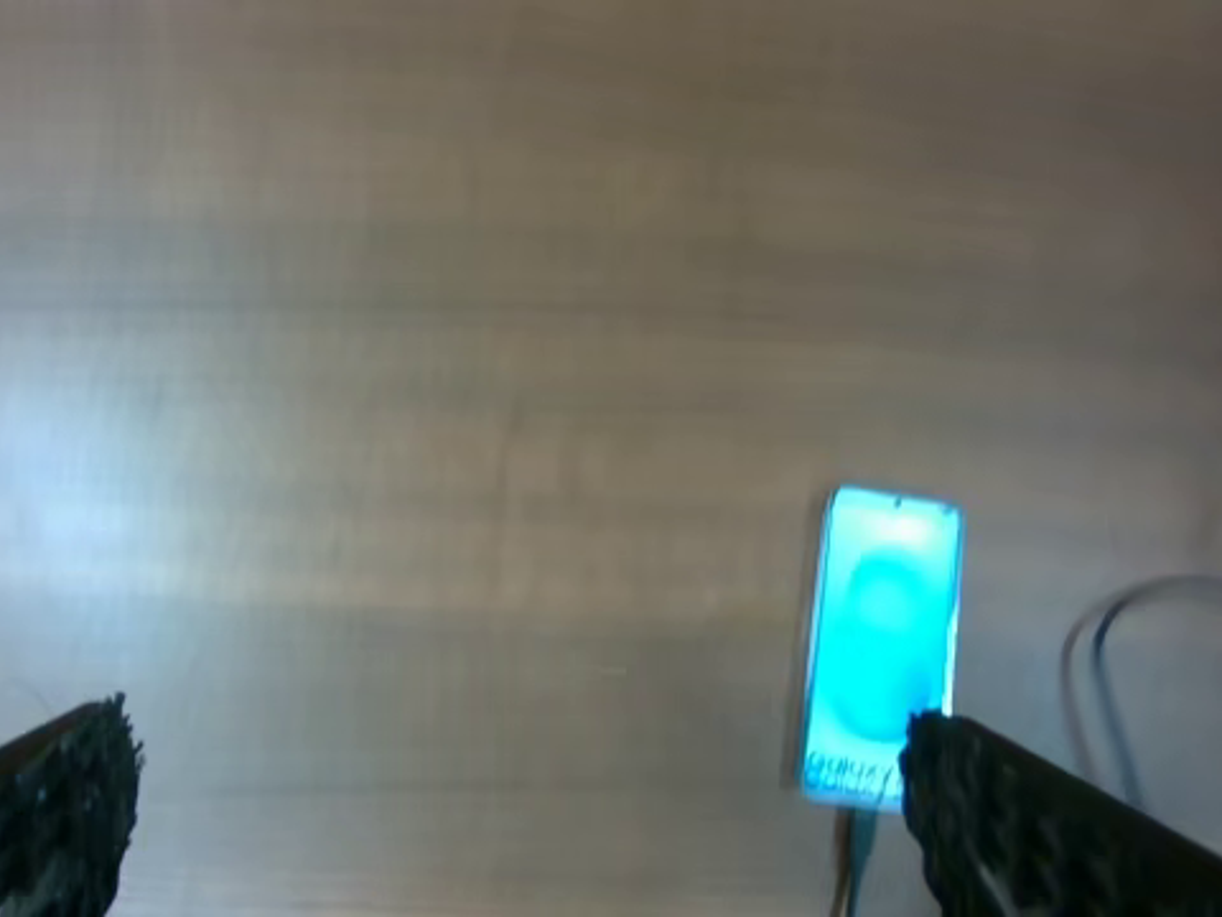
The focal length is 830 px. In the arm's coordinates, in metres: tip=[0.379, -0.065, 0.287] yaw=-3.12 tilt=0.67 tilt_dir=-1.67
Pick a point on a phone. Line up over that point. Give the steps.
Phone: at (894, 533)
Where the gripper would land: (471, 663)
Gap right in the picture: about 0.209 m
Gap up in the picture: about 0.064 m
Picture right, in the arm's axes = (cos(yaw), sin(yaw)) = (cos(-3.12), sin(-3.12)) = (-1.000, -0.022)
Picture up, in the arm's axes = (-sin(yaw), cos(yaw)) = (0.022, -1.000)
Move = gap right * picture right + gap up * picture up = 0.209 * (-1.000, -0.022) + 0.064 * (0.022, -1.000) = (-0.208, -0.069) m
Target = tip + move = (0.379, -0.065) + (-0.208, -0.069) = (0.171, -0.134) m
Length of the move = sqrt((-0.208)^2 + (-0.069)^2) = 0.219 m
Lined up before moving (within 0.02 m)? 0.219 >= 0.02, so no
